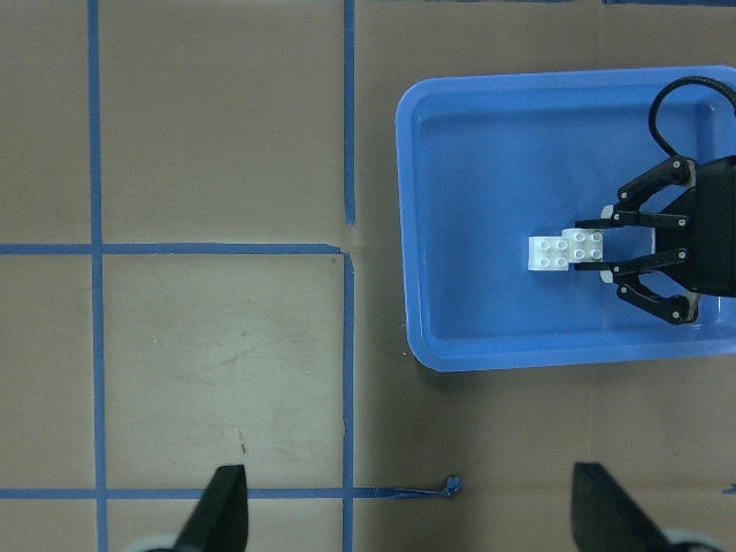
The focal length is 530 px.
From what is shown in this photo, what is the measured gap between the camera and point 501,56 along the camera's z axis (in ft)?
1.67

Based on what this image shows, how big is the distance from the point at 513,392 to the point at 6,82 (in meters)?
0.57

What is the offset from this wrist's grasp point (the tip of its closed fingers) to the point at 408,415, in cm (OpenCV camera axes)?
(2.5, 7.7, 36.2)

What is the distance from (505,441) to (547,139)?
0.970 feet

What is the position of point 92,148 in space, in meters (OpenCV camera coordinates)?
(-0.263, -0.122, 0.504)

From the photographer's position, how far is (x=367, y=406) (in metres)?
0.52

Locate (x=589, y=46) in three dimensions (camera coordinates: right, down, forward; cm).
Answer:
(20.9, -22.2, 50.9)

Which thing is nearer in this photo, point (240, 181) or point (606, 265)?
point (606, 265)

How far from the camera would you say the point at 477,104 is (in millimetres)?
498

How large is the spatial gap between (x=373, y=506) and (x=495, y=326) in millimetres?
214

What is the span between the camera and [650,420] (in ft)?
1.73

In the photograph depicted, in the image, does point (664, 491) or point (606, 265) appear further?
point (664, 491)

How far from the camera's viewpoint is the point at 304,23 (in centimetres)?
50.3

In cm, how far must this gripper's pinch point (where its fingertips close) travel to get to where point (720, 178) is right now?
34.1

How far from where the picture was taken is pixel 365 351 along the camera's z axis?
1.700ft

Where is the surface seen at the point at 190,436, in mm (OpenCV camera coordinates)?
(-175, 154, 518)

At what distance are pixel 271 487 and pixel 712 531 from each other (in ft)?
1.46

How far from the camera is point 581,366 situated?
1.715 ft

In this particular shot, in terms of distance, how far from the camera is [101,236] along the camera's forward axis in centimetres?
50.8

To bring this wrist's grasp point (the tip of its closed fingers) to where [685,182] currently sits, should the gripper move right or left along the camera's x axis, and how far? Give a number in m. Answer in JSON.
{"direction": "right", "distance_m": 0.226}

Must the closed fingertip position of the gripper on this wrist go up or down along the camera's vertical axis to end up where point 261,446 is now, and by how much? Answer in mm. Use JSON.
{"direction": "down", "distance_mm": 107}

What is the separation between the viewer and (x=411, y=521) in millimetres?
527

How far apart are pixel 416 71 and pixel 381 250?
17.3 centimetres

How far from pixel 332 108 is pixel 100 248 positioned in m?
0.26
